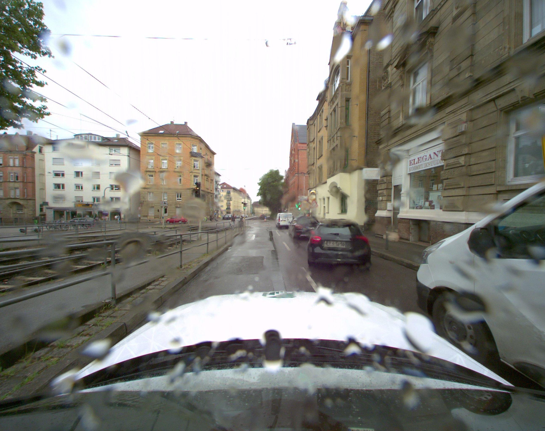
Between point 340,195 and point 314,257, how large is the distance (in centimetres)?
1446

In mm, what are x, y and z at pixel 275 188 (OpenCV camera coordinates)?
(-429, -9573, 76382)

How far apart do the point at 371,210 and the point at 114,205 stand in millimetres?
53437

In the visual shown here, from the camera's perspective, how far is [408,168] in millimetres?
9673

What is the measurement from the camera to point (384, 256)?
7.03 meters

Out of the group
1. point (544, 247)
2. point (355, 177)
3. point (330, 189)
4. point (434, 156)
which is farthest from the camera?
point (330, 189)

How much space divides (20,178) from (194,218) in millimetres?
37366

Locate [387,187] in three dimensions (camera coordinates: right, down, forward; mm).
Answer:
(6009, -1421, 11034)

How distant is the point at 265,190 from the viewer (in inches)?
3135

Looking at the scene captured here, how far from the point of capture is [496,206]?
5.76ft

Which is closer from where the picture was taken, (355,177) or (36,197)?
(355,177)

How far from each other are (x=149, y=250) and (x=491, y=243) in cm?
1098

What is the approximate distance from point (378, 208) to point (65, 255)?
601 inches

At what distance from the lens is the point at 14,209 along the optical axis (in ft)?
148

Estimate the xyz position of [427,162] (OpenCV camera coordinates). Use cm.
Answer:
(630, -211, 849)

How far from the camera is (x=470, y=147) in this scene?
6.54 meters

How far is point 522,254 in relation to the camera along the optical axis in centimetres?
159

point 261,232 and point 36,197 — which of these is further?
point 36,197

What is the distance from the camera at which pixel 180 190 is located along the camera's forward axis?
46.4 meters

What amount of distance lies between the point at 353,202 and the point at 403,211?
5.74 m

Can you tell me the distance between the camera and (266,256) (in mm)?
7760

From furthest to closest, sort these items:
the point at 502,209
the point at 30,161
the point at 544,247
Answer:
the point at 30,161, the point at 502,209, the point at 544,247

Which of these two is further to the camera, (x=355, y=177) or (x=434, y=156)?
(x=355, y=177)
